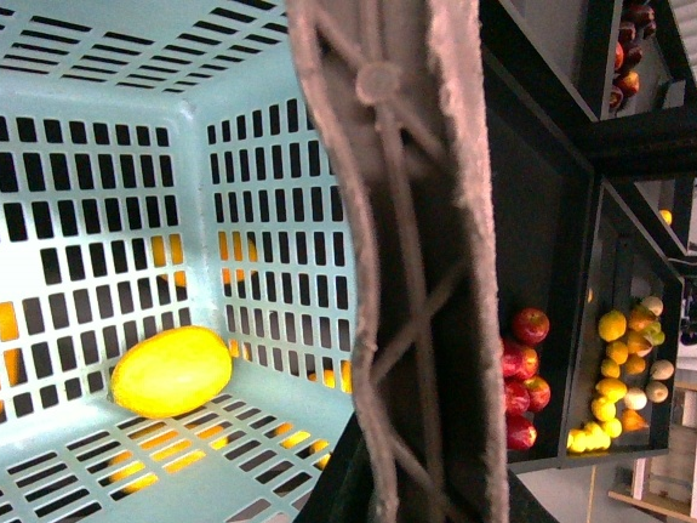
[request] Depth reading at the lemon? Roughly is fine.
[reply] 31 centimetres.
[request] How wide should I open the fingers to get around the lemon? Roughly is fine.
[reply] 5 centimetres.
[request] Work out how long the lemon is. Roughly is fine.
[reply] 8 centimetres.
